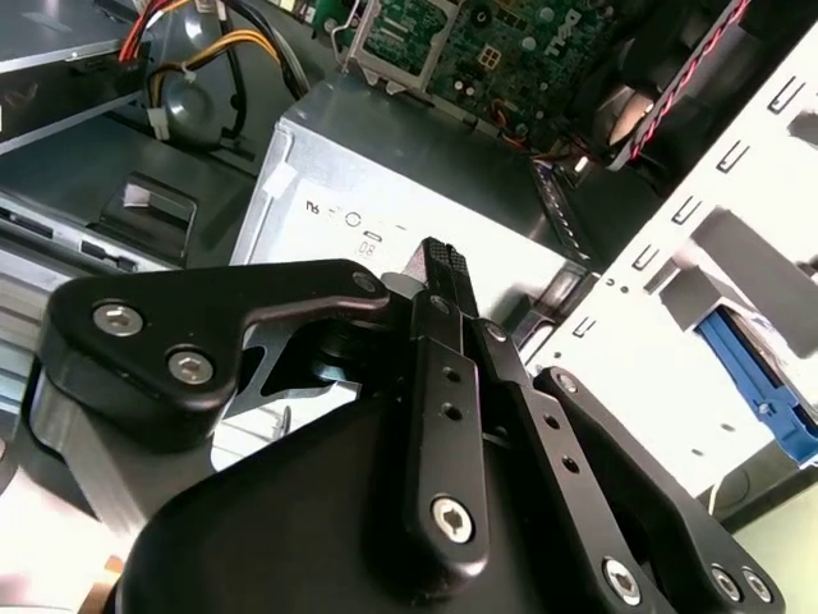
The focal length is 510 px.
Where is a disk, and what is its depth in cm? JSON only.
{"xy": [761, 390], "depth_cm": 29.9}
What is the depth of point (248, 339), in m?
0.088
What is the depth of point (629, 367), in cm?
44.3
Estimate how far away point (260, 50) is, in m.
0.309
